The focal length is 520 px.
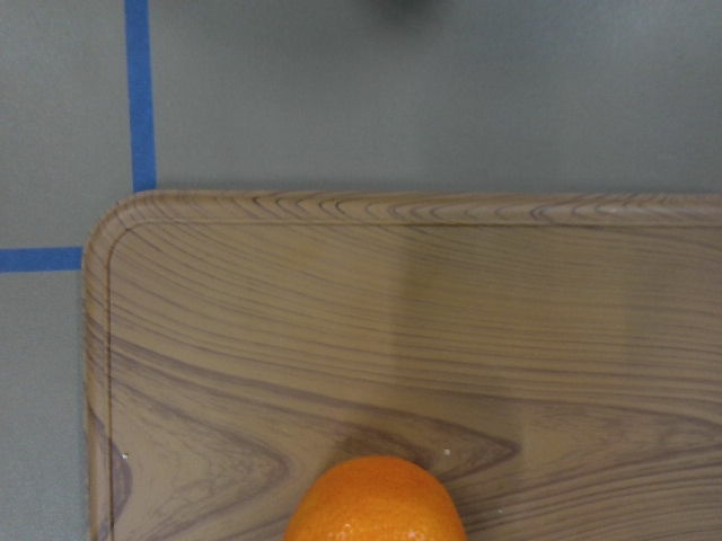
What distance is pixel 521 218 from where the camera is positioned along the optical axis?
219 mm

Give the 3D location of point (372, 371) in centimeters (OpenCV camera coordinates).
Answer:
(0.5, 4.1, 22.0)

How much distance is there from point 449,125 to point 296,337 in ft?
0.369

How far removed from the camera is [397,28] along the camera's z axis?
0.745 ft

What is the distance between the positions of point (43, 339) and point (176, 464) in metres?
0.079

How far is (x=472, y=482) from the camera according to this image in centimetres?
22.3

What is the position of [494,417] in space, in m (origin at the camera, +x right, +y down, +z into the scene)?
(0.056, 0.061, 0.222)

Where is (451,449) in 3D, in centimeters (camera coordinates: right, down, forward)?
(3.8, 7.4, 22.2)

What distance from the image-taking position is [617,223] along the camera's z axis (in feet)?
0.720

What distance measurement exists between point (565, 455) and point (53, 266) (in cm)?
23.4

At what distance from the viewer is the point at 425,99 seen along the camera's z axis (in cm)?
22.8

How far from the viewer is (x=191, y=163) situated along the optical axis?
0.226m

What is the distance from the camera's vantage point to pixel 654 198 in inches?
8.80

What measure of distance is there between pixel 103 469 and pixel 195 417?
1.75 inches

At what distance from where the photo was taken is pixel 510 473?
22.3 cm

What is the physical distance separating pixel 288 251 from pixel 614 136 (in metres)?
0.150

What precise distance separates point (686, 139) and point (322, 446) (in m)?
0.208

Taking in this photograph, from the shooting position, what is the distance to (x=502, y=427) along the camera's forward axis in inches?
8.75
